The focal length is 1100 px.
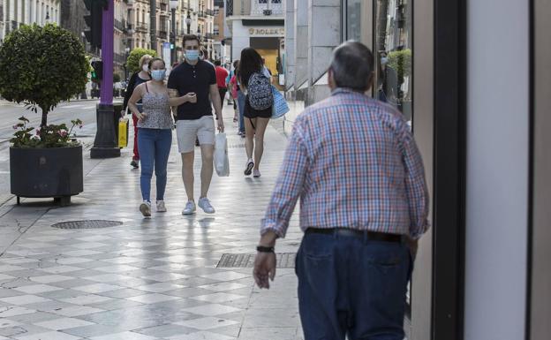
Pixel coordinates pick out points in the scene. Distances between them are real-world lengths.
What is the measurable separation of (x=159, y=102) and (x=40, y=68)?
240 cm

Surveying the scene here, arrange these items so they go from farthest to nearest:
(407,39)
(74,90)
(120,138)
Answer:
1. (120,138)
2. (74,90)
3. (407,39)

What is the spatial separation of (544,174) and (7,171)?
44.7 ft

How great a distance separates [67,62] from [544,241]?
1021cm

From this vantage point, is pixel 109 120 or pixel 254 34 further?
pixel 254 34

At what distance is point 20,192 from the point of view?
39.8ft

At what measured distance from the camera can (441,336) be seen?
4.68 metres

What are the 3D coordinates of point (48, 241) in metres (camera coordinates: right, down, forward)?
(-2.03, 0.64, 9.84)

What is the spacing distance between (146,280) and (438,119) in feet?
12.5

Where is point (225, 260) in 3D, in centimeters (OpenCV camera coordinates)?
(-40, 71, 874)

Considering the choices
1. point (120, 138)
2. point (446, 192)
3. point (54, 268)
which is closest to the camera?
point (446, 192)

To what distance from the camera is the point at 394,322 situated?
4012 mm

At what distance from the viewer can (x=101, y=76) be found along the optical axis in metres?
19.2

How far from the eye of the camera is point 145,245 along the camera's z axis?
377 inches

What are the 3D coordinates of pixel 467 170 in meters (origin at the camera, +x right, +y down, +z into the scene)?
(0.80, 0.00, 4.60)

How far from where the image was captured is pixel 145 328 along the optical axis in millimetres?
6336

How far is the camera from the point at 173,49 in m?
55.3

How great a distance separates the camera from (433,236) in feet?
15.4

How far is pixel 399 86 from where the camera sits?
246 inches

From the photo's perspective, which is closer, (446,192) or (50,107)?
(446,192)

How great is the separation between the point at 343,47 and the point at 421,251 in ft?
4.31

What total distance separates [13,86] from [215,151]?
2.86 m

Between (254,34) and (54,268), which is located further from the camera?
(254,34)
